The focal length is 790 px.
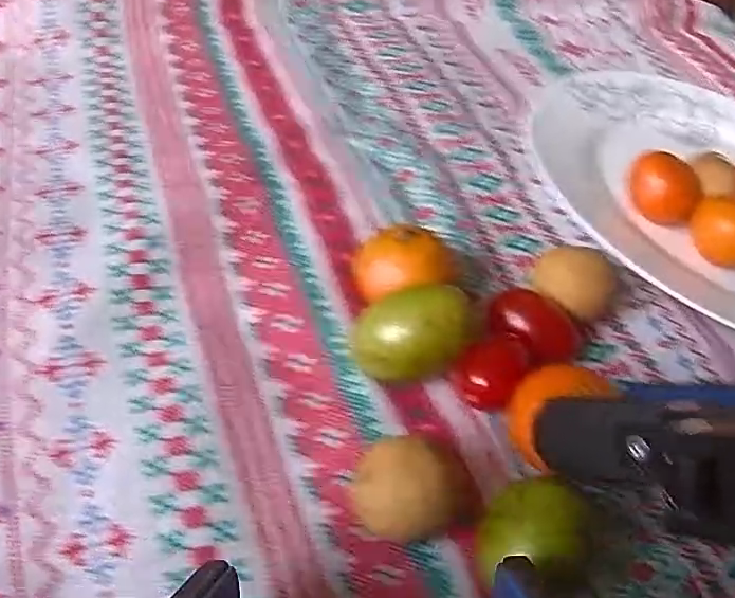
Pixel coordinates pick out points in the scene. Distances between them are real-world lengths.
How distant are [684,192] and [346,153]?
0.14 metres

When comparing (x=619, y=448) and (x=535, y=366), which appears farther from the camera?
(x=535, y=366)

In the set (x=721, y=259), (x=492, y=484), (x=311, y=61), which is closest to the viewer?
(x=492, y=484)

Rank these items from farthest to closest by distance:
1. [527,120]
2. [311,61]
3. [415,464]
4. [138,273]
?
[311,61] → [527,120] → [138,273] → [415,464]

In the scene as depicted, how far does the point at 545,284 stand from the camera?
26.1 cm

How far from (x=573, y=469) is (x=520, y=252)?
0.12 meters

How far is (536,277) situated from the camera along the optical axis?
26.4 centimetres

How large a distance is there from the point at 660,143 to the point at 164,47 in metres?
0.25

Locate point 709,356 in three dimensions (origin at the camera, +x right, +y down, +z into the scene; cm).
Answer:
(12.3, 1.9, 26.6)

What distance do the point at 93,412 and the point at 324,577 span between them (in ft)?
0.27

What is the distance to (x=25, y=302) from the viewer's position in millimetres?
243

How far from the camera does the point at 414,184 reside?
0.32 metres

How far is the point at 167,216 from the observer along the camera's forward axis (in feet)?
0.92

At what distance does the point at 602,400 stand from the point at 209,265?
0.15 m

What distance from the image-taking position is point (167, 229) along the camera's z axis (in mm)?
275

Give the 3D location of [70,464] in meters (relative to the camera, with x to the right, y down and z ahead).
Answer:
(-0.081, 0.044, 0.201)

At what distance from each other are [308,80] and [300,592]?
10.04 inches

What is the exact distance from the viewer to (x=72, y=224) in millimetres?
273

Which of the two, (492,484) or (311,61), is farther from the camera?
(311,61)

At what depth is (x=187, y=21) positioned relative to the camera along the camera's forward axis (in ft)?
1.29

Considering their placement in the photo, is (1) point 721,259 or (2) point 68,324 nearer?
(2) point 68,324

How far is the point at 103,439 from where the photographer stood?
0.684ft

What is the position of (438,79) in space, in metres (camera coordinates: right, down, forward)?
(0.034, -0.109, 0.379)
